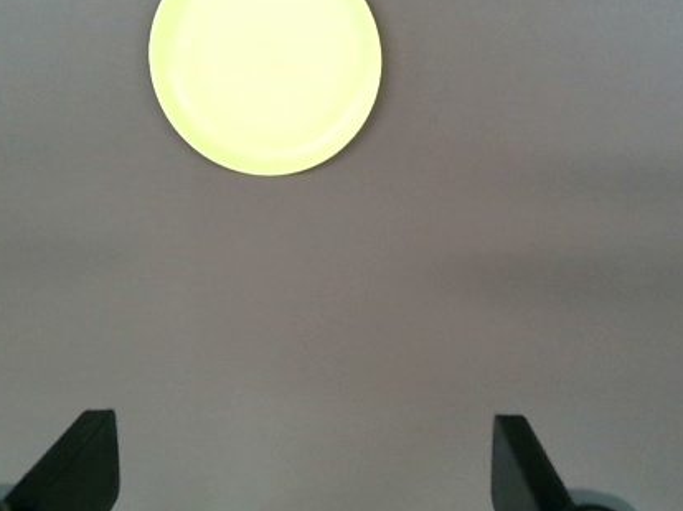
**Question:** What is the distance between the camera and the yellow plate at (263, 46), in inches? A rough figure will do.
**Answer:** Roughly 20 inches.

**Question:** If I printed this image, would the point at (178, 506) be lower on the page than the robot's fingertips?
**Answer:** Yes.

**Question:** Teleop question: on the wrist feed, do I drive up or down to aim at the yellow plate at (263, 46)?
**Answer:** Up.

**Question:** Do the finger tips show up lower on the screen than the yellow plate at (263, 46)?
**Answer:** Yes.

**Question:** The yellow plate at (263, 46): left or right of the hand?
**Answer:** Left.

